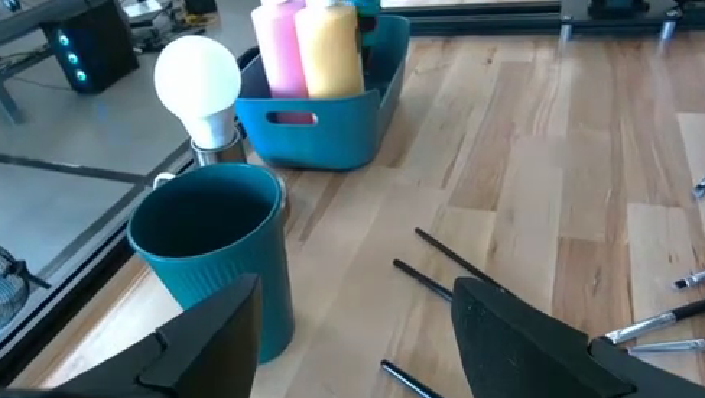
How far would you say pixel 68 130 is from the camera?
2.75 m

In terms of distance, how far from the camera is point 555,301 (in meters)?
0.29

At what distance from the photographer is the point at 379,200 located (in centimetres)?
39.8

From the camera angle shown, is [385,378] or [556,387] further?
[385,378]

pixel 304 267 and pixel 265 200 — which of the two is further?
pixel 304 267

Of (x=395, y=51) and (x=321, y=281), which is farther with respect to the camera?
(x=395, y=51)

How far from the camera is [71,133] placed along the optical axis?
8.865ft

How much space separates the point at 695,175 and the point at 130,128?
2.80m

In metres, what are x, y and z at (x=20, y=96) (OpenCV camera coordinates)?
(-2.480, -0.771, 3.339)

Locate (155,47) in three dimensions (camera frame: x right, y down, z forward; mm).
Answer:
(-1627, -1248, 3793)

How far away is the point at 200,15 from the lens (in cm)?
413.3

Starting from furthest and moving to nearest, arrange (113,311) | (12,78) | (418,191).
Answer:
(12,78) → (418,191) → (113,311)

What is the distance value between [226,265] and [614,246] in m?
0.26

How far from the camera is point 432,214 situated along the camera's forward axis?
0.38 meters

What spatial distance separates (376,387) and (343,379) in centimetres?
2.0

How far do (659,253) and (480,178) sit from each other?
13.9cm

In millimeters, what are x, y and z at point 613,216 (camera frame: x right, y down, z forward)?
(188, 13, 350)

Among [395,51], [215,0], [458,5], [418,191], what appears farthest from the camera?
[215,0]

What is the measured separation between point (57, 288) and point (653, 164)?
47.5 centimetres

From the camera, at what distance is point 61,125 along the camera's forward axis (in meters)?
2.84

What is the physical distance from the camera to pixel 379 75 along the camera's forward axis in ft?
1.85

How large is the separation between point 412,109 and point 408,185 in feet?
0.47

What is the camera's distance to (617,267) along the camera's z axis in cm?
31.1
